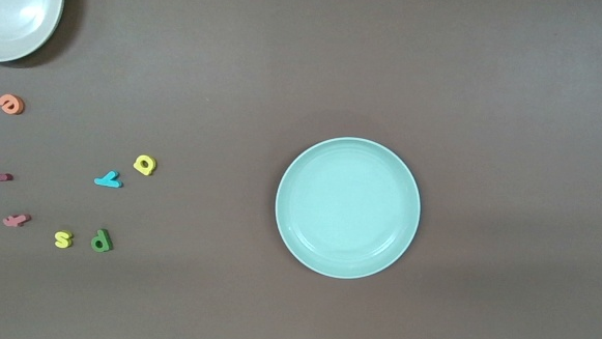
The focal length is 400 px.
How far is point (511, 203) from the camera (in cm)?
57.1
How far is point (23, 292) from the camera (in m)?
0.604
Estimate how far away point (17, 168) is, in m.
0.564
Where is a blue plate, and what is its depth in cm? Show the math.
Location: (348, 207)
Opposite edges: (297, 157), (397, 258)
Span in the image = √((397 − 297)² + (258 − 157)²) = 142 px
Actual span ≈ 19.8 cm
Depth = focal length × actual span ÷ span in the image = 400 × 19.8 ÷ 142 = 55.8 cm
